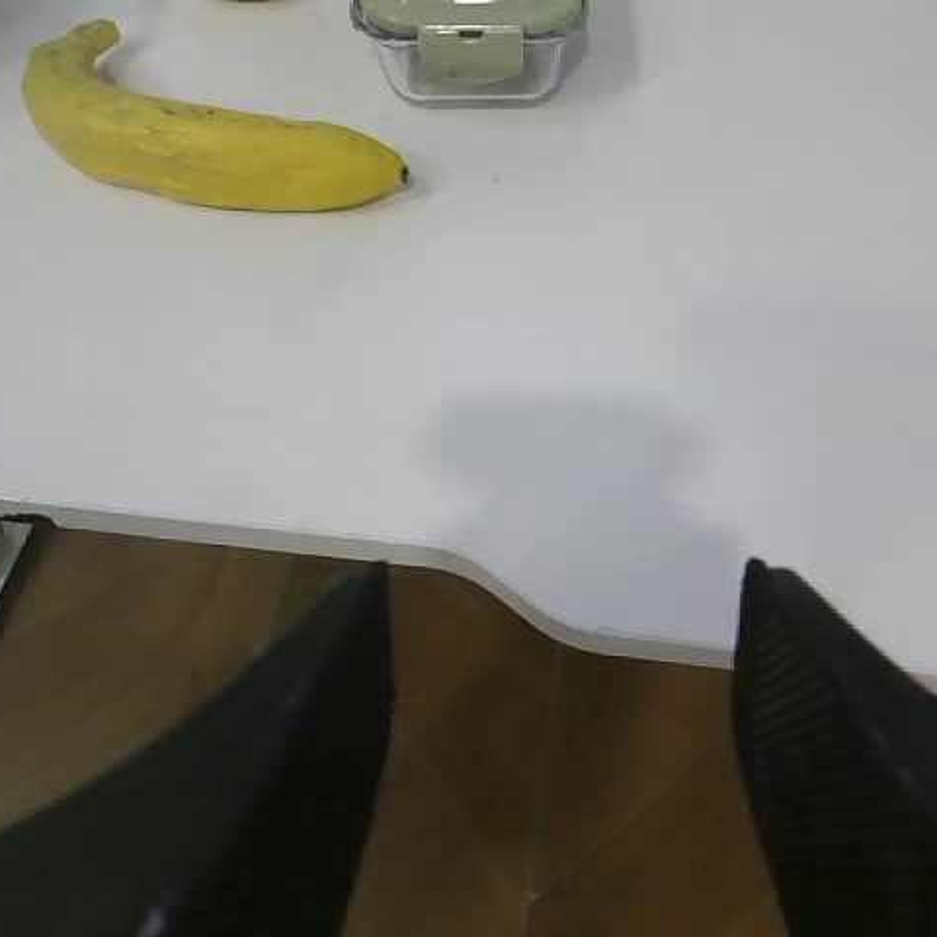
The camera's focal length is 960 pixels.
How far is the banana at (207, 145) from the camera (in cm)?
43.3
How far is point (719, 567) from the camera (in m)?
0.338
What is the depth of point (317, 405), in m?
0.372
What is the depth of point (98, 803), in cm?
7.2
